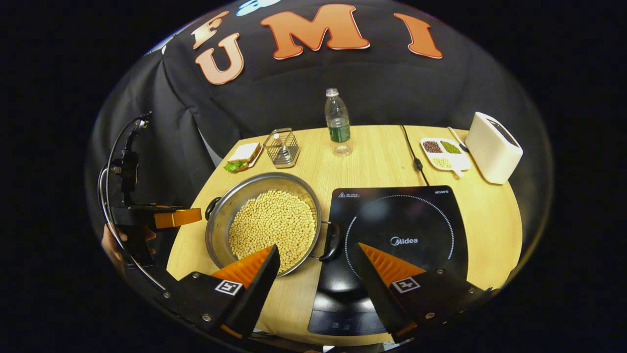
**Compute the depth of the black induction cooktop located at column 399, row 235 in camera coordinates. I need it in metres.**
0.22

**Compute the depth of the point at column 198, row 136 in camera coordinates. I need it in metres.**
0.68

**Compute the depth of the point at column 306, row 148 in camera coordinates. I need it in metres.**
0.53

